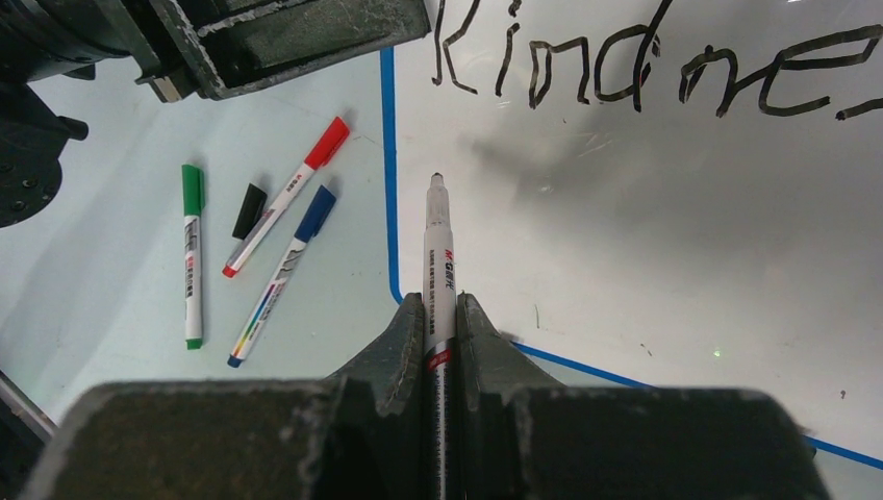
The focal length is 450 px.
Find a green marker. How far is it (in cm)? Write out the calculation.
Location: (194, 193)
Endpoints: (193, 165), (196, 348)
Size in the image = sqrt((196 - 193)**2 + (348 - 165)**2) = 183 px
Physical size ~ 14.0 cm
Depth = focal length * physical size / size in the image = 450 * 14.0 / 183 = 34.4 cm
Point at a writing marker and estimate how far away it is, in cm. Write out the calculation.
Location: (335, 134)
Endpoints: (228, 276), (345, 123)
Size in the image = sqrt((345 - 228)**2 + (276 - 123)**2) = 193 px
Physical size ~ 14.1 cm
Depth = focal length * physical size / size in the image = 450 * 14.1 / 193 = 32.9 cm
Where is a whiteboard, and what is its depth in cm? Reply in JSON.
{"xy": [670, 234], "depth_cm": 19.0}
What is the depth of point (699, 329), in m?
0.21
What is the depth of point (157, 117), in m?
0.37
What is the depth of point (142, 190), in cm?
36.2
